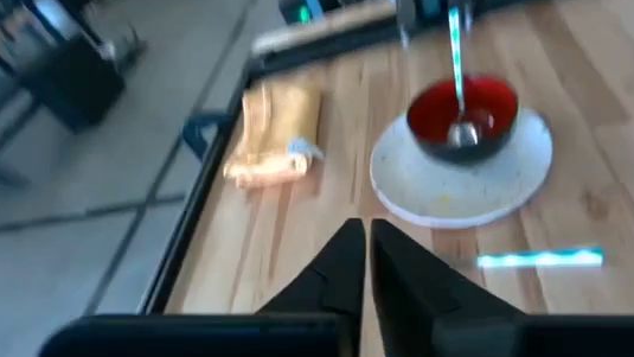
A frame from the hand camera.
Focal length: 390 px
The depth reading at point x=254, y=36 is 3.38 m.
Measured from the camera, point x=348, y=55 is 0.70 m away.
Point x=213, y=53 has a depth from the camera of 3.44 m.
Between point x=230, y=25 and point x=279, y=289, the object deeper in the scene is point x=230, y=25.
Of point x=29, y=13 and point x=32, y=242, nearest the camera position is point x=32, y=242.
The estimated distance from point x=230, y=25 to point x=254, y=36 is 0.55 m.
